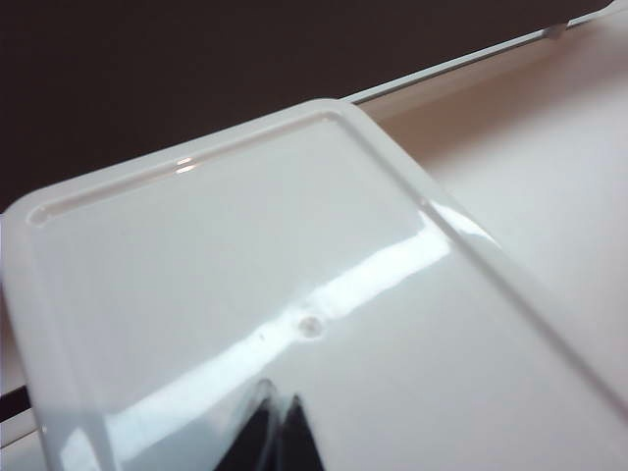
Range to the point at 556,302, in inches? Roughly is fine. It's 12 inches away.
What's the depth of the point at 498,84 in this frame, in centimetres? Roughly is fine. It's roughly 46 centimetres from the lens.
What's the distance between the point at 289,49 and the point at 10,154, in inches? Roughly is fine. About 8 inches, straight-line.
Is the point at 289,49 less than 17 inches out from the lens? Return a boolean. true
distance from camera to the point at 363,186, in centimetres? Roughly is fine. Looks like 15 centimetres.
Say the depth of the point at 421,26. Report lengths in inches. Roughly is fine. That's 15 inches.
